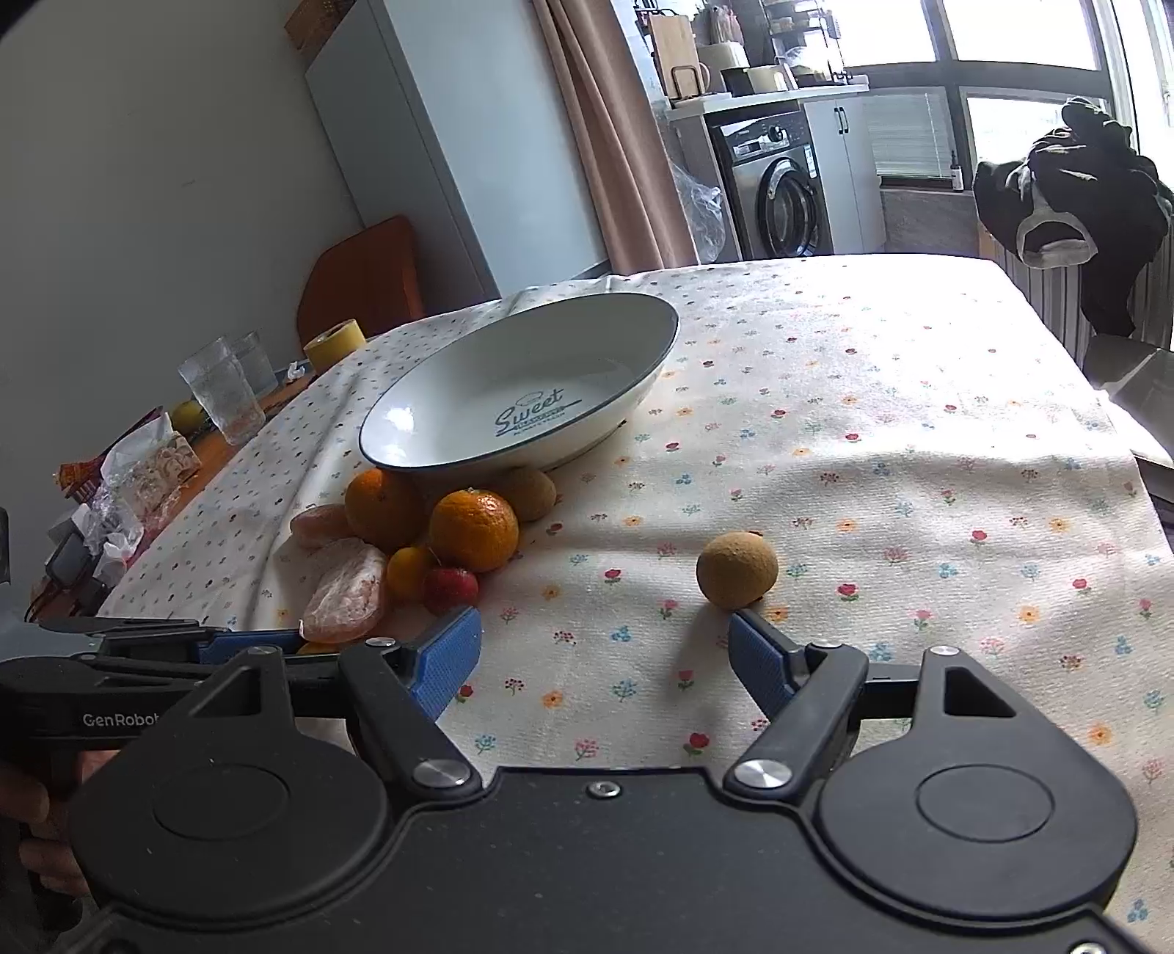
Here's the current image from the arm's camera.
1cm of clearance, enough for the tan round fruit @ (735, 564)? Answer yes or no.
no
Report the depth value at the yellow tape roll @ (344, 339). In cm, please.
61.3cm
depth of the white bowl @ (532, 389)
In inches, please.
14.2in
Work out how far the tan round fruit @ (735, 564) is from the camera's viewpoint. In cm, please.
17.2cm
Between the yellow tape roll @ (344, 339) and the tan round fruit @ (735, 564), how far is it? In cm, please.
60.8cm
